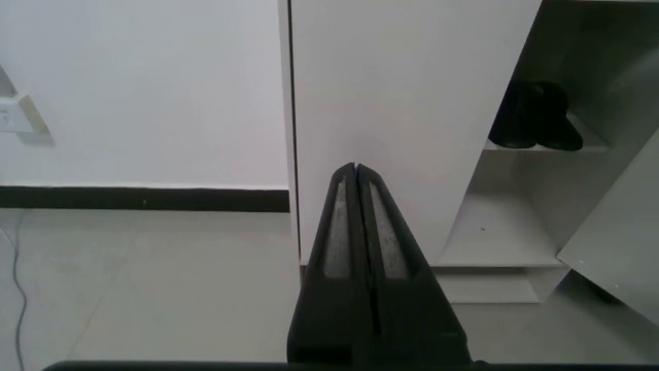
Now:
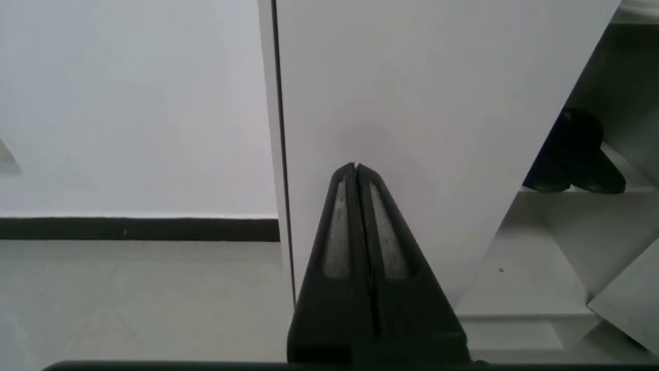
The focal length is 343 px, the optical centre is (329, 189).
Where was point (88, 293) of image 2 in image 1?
[111, 254]
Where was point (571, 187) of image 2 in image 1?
[537, 145]
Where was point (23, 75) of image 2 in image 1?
[61, 53]
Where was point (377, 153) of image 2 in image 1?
[371, 103]
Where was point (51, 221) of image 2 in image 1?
[77, 191]
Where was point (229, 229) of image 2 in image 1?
[238, 199]
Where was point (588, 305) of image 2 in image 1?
[557, 256]
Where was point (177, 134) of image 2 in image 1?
[195, 108]
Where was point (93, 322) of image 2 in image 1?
[118, 278]
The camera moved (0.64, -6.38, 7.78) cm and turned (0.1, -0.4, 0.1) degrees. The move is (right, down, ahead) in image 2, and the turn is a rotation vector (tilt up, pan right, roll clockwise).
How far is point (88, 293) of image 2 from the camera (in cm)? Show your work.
In image 1: (111, 254)
Lens distortion: small
Corrected for the turn = (111, 254) rotated by (-0.1, 0.4, -0.1) degrees = (114, 255)
Parallax in y = 255 − 293 = -38 px
Pixels from centre = 255 − 189 = 66 px
Depth = (focal length × move down − pixels from centre × move ahead) / parallax = (343 × (-6.38) − 66 × 7.78) / (-38) = (-2188.34 − 513.48) / (-38) = -2701.82 / (-38) = 71.1 cm
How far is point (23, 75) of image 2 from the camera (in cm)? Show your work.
In image 1: (61, 53)
Lens distortion: small
Corrected for the turn = (61, 53) rotated by (-0.1, 0.4, -0.1) degrees = (65, 55)
Parallax in x = 65 − 23 = 42 px
Pixels from centre = 65 − 329 = -264 px
Depth = (focal length × move right − pixels from centre × move ahead) / parallax = (343 × 0.64 − (-264) × 7.78) / 42 = (219.52 − (-2053.92)) / 42 = 2273.44 / 42 = 54.1 cm
